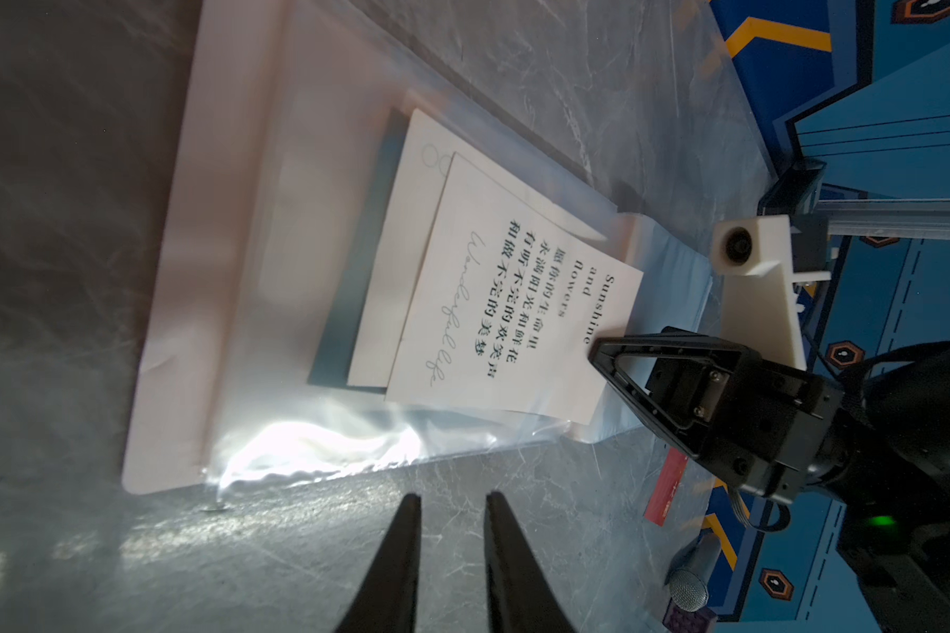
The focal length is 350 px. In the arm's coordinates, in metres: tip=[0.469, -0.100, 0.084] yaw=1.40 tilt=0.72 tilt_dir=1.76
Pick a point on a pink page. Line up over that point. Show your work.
Pink page: pixel (207, 274)
Where the gripper would land: (358, 416)
Offset right in the picture ≈ -0.041 m
Offset up in the picture ≈ 0.058 m
Picture right, in the arm's axes = (cos(yaw), sin(yaw)) = (cos(1.40), sin(1.40)) = (0.170, 0.985)
Picture up, in the arm's axes = (-sin(yaw), cos(yaw)) = (-0.985, 0.170)
Move = offset right · picture right + offset up · picture up = -0.041 · (0.170, 0.985) + 0.058 · (-0.985, 0.170) = (-0.064, -0.031) m
Target = tip + move = (0.469, -0.100) + (-0.064, -0.031) = (0.405, -0.131) m
Distance to move = √((-0.064)² + (-0.031)²) = 0.071 m
Lined up already (within 0.02 m)? 0.071 ≥ 0.02, so no
